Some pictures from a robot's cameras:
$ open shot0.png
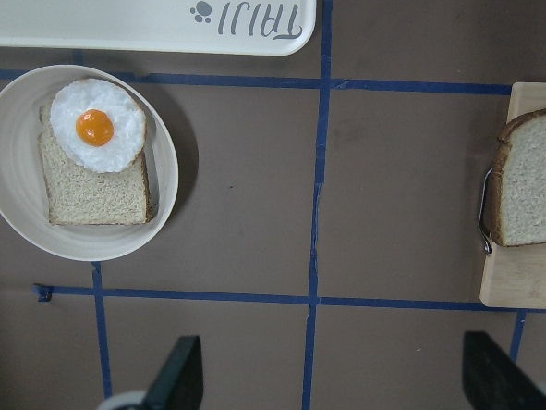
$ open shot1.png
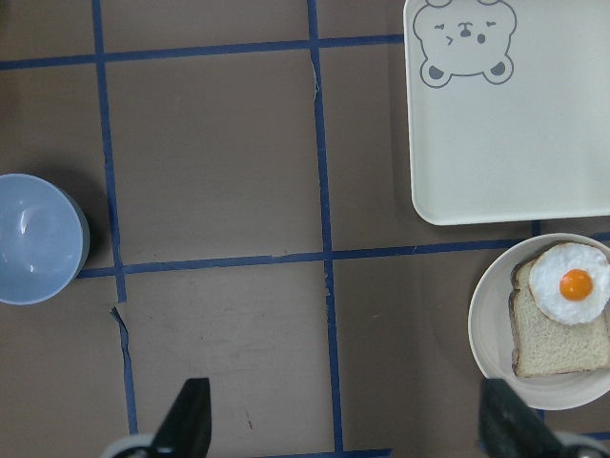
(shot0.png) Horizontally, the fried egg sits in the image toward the left.
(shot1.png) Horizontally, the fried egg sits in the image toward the right.
